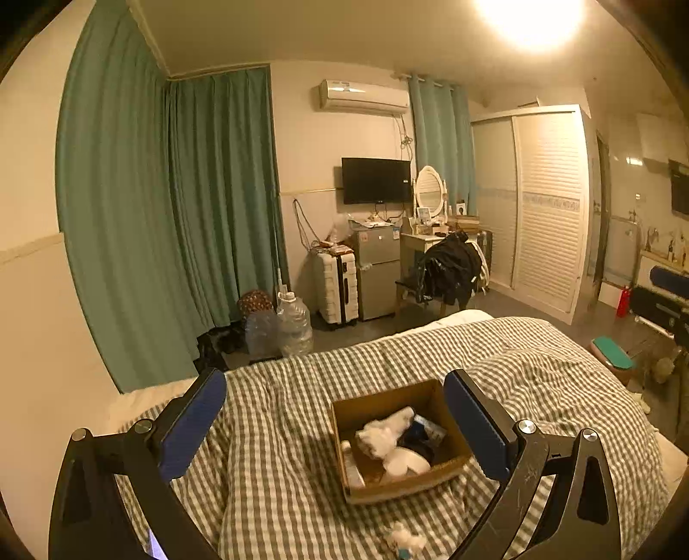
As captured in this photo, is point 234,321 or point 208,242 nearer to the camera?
point 208,242

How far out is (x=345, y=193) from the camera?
2.291 meters

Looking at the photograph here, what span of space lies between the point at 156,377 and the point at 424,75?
3.593m

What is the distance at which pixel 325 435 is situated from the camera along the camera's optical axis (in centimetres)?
49.1

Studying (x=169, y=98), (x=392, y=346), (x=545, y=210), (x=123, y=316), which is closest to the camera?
(x=392, y=346)

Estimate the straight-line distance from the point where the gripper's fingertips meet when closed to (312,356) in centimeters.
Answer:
61.7

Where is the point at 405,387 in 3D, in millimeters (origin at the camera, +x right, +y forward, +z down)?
(140, 481, 182)

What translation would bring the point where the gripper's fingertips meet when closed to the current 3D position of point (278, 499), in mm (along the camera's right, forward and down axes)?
(-84, 178, 277)

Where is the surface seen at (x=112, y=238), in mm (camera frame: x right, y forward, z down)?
(-964, 830, -244)

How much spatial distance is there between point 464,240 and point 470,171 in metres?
1.627

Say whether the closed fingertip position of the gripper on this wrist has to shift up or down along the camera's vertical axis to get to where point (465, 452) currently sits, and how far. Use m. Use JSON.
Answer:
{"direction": "down", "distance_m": 0.235}

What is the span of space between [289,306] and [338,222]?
39.29 inches

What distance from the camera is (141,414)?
51.1cm

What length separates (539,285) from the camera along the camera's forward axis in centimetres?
207.3

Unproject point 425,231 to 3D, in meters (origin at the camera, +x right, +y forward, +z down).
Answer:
(0.882, 2.395, -0.606)

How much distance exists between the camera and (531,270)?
7.066 feet

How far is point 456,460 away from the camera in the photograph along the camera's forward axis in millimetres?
318

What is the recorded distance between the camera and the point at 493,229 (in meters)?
2.579

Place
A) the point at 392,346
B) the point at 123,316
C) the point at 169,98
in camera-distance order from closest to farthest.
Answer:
the point at 392,346 < the point at 123,316 < the point at 169,98

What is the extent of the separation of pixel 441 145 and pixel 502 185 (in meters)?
0.803

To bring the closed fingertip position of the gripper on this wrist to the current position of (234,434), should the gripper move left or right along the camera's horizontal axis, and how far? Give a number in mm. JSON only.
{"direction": "left", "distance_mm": 183}

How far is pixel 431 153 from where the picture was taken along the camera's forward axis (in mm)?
2403

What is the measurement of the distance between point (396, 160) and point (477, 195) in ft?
3.789

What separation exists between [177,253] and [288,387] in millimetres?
1920

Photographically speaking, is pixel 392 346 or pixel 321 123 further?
pixel 321 123

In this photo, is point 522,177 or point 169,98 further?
point 522,177

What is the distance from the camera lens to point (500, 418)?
7.1 cm
